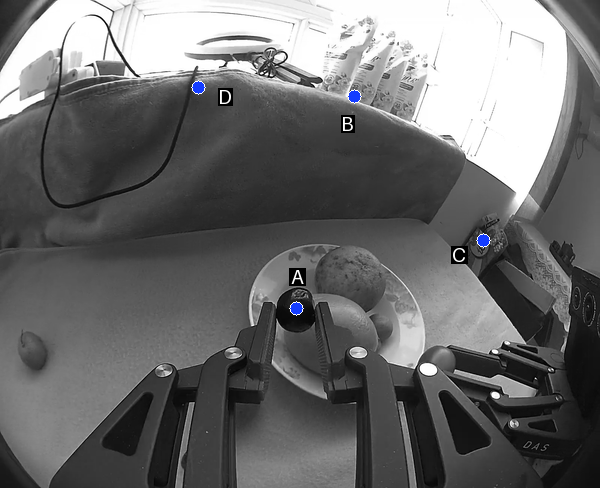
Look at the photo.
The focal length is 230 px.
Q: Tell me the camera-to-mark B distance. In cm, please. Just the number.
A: 40.0
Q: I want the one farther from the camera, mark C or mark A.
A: mark C
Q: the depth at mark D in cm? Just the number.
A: 16.2
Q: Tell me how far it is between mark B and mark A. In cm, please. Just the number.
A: 47.0
